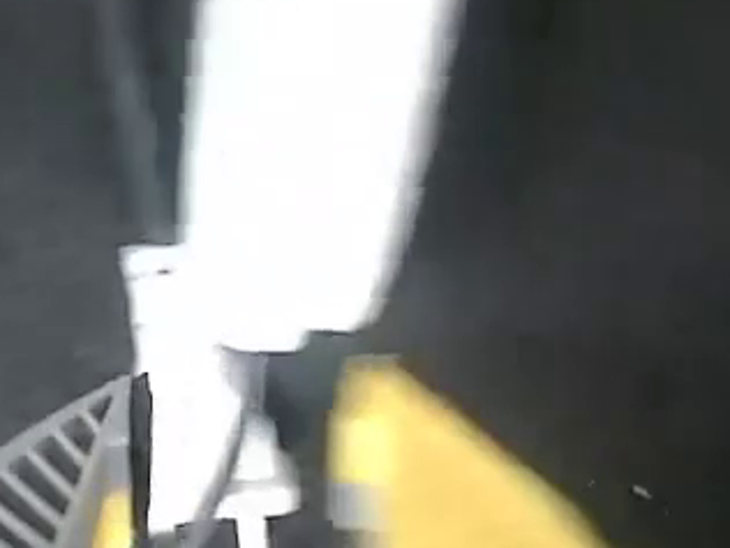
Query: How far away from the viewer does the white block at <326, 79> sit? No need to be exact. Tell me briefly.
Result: Close to 11 cm.
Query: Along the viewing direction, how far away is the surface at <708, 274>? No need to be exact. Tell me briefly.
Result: The camera is 15 cm from the surface at <708, 274>.
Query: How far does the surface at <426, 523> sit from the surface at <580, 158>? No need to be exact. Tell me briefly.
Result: About 6 cm.
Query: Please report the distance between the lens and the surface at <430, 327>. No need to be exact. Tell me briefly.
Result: The surface at <430, 327> sits about 15 cm away.
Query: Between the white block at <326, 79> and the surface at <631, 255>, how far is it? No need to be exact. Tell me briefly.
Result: roughly 6 cm
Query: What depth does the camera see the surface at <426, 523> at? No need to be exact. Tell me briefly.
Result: The surface at <426, 523> sits about 10 cm away.
